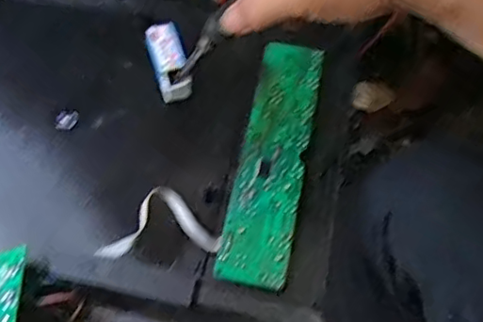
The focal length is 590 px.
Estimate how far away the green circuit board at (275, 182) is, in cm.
44.0
